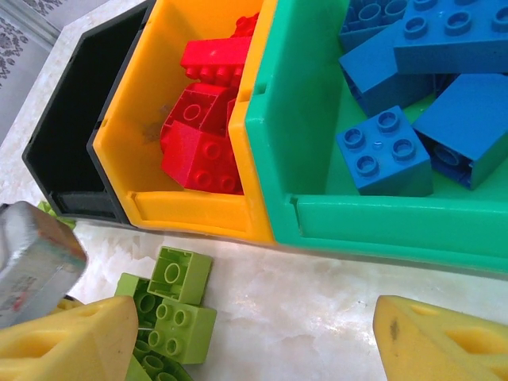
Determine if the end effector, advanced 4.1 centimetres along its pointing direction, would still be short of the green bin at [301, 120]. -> Yes.
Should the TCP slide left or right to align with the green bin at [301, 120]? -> Right.
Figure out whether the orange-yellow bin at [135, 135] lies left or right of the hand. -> Left.
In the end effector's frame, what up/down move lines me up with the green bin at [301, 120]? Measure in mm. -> 37 millimetres up.
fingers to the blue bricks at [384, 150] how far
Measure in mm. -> About 90 millimetres.
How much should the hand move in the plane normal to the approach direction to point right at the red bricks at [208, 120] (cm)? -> 3.0 centimetres to the left, then 2.7 centimetres up.
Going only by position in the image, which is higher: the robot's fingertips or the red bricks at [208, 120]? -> The red bricks at [208, 120].
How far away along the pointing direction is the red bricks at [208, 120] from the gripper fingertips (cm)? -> About 13.8 centimetres.
